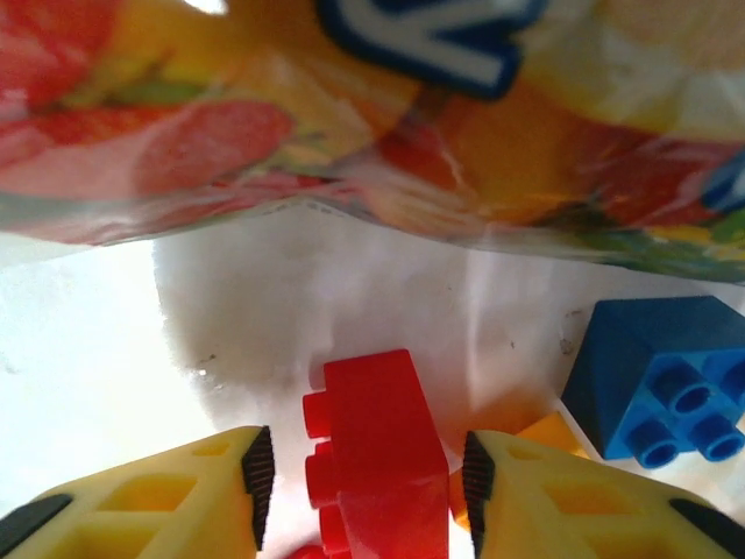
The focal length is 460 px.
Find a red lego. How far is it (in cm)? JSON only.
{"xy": [378, 476], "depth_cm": 7.6}
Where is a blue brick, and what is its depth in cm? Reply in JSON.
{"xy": [655, 389], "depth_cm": 9.1}
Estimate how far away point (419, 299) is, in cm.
9.6
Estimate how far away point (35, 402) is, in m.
0.095
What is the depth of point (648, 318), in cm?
9.8
